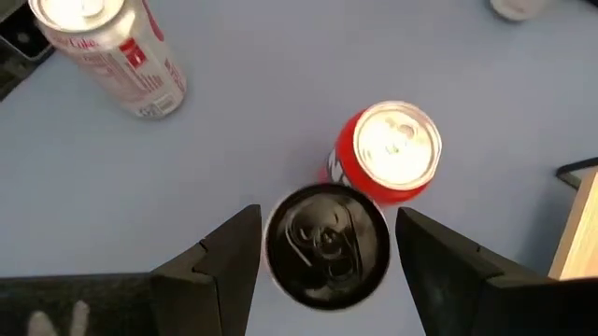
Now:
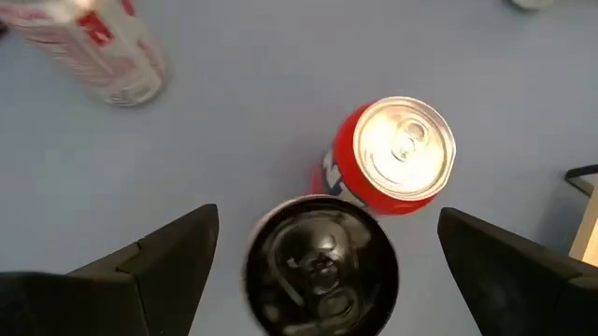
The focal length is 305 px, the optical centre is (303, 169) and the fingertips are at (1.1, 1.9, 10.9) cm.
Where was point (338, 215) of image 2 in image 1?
[341, 197]
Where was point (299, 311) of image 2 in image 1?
[312, 273]
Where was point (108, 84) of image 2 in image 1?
[140, 99]
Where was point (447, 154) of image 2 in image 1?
[434, 149]
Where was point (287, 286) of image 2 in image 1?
[301, 254]
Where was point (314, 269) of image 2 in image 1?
[322, 239]
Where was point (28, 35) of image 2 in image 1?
[79, 60]
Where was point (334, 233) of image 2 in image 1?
[337, 211]
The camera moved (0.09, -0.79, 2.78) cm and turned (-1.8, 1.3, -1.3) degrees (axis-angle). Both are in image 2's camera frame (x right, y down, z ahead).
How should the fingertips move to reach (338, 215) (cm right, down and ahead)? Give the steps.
Match in image 1: (341, 197)
Lens distortion: small
Corrected for the turn = (341, 197) rotated by (1.8, -1.3, 1.3) degrees = (333, 188)
Parallax in y = 188 − 215 = -27 px
Pixels from centre = 188 − 169 = 19 px
Depth = (focal length × move down − pixels from centre × move ahead) ÷ parallax = (305 × (-0.79) − 19 × 2.78) ÷ (-27) = (-240.95 − 52.82) ÷ (-27) = -293.77 ÷ (-27) = 10.9 cm
Right of the camera = (x − centre x) × depth ÷ focal length = (338 − 303) × 10.9 ÷ 305 = 1.3 cm
Down from the camera = (y − centre y) × depth ÷ focal length = (215 − 169) × 10.9 ÷ 305 = 1.6 cm
From the fingertips = (right, down, depth) − fingertips = (1.3, 1.6, 10.9) − (1.1, 1.9, 10.9) = (0.2, -0.3, 0.0) cm
Would closing now pinch that exact spot? yes
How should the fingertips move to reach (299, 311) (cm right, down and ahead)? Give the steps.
Match in image 1: (312, 273)
Lens distortion: small
Corrected for the turn = (312, 273) rotated by (1.8, -1.3, 1.3) degrees = (303, 262)
Parallax in y = 262 − 311 = -49 px
Pixels from centre = 262 − 169 = 93 px
Depth = (focal length × move down − pixels from centre × move ahead) ÷ parallax = (305 × (-0.79) − 93 × 2.78) ÷ (-49) = (-240.95 − 258.54) ÷ (-49) = -499.49 ÷ (-49) = 10.2 cm
Right of the camera = (x − centre x) × depth ÷ focal length = (299 − 303) × 10.2 ÷ 305 = -0.1 cm
Down from the camera = (y − centre y) × depth ÷ focal length = (311 − 169) × 10.2 ÷ 305 = 4.7 cm
From the fingertips = (right, down, depth) − fingertips = (-0.1, 4.7, 10.2) − (1.1, 1.9, 10.9) = (-1.2, 2.8, -0.7) cm
Would closing now pinch that exact spot? no
